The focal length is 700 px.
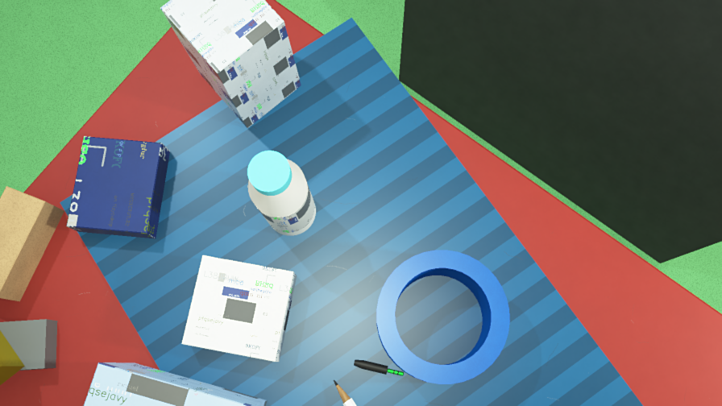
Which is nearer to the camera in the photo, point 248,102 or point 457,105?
point 248,102

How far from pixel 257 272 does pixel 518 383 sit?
0.24 m

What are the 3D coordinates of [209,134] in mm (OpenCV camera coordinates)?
(-139, -63, 643)

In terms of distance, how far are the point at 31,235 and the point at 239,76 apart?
226mm

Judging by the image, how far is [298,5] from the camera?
1.71 meters

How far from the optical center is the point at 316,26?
1696 millimetres

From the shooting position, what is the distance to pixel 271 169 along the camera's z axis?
495mm

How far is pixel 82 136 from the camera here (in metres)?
0.65

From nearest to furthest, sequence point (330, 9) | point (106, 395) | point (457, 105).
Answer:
point (106, 395), point (457, 105), point (330, 9)

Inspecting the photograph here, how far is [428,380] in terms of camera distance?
0.54 metres

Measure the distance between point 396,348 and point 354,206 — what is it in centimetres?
13.8

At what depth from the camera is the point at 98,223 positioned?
59.9 cm

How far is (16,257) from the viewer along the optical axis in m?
0.58

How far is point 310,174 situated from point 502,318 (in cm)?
21.1

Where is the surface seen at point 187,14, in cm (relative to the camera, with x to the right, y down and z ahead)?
(-13.2, -14.3, 53.2)

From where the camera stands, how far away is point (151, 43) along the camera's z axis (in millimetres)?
1696

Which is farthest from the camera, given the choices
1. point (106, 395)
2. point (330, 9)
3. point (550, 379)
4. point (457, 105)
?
point (330, 9)

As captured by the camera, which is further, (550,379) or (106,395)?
(550,379)

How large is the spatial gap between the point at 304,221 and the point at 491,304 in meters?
0.17

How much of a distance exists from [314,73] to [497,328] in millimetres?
285

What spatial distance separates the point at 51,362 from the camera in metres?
0.59

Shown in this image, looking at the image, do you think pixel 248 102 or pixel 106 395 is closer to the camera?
pixel 106 395

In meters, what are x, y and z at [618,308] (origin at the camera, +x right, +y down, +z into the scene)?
(0.220, 0.091, 0.600)
